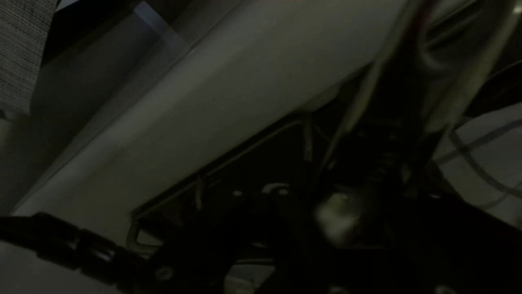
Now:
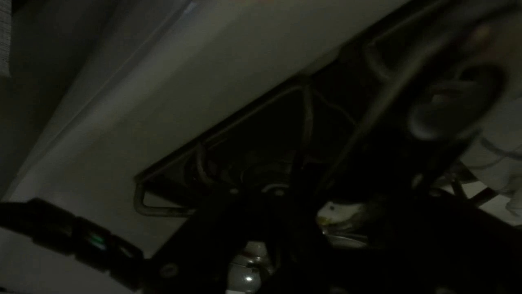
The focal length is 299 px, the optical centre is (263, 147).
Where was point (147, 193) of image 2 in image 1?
[141, 231]
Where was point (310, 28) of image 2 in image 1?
[310, 65]
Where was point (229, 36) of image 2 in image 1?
[235, 68]
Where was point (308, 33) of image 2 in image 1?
[309, 69]
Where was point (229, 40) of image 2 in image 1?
[235, 72]
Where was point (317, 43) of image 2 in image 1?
[317, 80]
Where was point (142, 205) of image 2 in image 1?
[135, 242]
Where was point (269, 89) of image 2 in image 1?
[271, 124]
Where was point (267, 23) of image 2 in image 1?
[271, 58]
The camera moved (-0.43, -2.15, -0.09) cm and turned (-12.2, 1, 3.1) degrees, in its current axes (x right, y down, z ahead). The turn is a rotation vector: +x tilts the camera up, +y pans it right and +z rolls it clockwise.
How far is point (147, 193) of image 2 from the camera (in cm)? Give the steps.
In image 1: (141, 231)
Lens distortion: small
With the camera's turn undone = (141, 231) rotated by (12.2, -1, -3.1) degrees = (143, 172)
Parallax in y = 172 - 193 = -21 px
Pixels from centre = 172 - 147 = 25 px
Depth = (focal length * move down - pixels from centre * move ahead) / parallax = (299 * (-2.15) - 25 * (-0.09)) / (-21) = (-642.85 - (-2.25)) / (-21) = -640.6 / (-21) = 30.5 cm
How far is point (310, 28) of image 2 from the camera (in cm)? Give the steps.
In image 1: (310, 65)
Lens distortion: small
With the camera's turn undone = (310, 65) rotated by (12.2, -1, -3.1) degrees = (302, -11)
Parallax in y = -11 - 28 = -39 px
Pixels from centre = -11 - 147 = -158 px
Depth = (focal length * move down - pixels from centre * move ahead) / parallax = (299 * (-2.15) - (-158) * (-0.09)) / (-39) = (-642.85 - 14.22) / (-39) = -657.07 / (-39) = 16.8 cm
